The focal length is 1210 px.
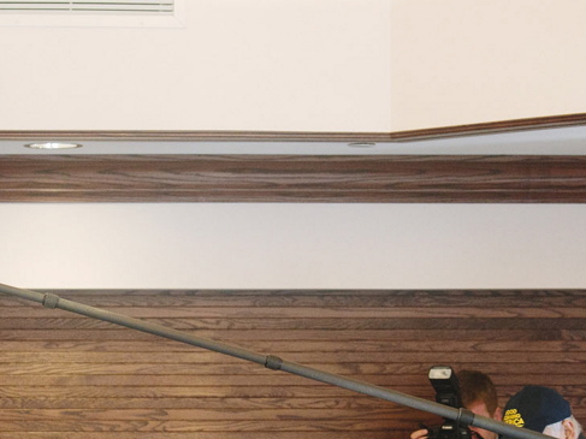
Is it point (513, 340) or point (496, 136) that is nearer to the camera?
point (496, 136)

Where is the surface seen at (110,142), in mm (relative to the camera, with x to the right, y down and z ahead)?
(-564, -238, 3712)

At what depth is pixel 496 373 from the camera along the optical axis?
168 inches

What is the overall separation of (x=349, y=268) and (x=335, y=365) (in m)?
0.35

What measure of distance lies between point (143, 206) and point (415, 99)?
1.06 meters

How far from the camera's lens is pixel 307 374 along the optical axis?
8.01 feet

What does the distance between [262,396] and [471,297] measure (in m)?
0.81

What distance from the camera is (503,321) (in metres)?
4.29

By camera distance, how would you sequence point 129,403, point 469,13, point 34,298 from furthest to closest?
point 129,403 > point 469,13 > point 34,298

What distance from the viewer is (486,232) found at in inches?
166

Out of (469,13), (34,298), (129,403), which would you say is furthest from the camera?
(129,403)

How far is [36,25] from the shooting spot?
3.62m

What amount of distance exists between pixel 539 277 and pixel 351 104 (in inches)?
40.5

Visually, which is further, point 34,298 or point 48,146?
point 48,146

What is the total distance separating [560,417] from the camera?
3372 millimetres

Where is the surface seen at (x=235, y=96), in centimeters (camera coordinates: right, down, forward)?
(-17, -37, 365)

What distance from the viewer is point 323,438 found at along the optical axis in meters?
4.19

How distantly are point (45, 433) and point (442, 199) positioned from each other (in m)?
1.59

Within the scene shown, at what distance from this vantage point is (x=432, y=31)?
358 centimetres

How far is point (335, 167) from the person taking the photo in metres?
4.12

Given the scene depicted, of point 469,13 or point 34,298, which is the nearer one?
point 34,298

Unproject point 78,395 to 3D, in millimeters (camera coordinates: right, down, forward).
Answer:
(-745, 611, 4145)

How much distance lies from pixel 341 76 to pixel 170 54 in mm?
518
